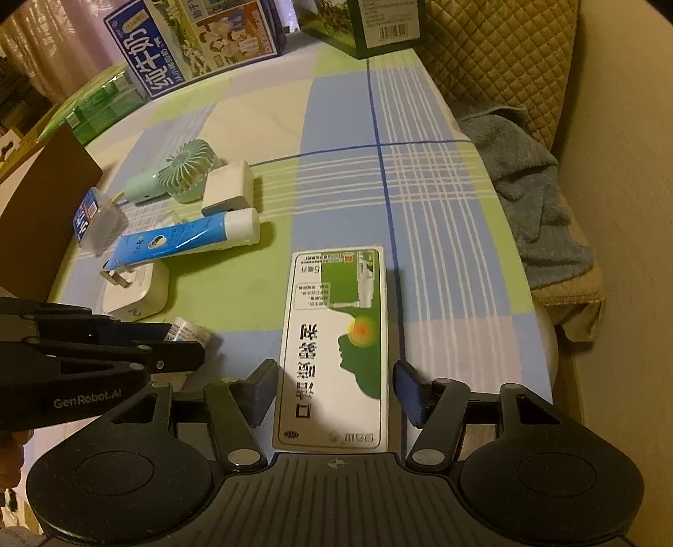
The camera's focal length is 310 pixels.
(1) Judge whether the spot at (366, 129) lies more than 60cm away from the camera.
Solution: no
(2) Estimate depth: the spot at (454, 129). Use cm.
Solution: The spot at (454, 129) sits about 26.9cm away.
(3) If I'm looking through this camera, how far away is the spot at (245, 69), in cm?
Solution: 42.9cm or so.
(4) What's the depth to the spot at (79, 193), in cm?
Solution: 33.1cm or so.
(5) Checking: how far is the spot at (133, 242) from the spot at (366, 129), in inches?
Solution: Best guess: 9.8in.
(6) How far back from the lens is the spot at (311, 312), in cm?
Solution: Somewhere near 14.9cm.
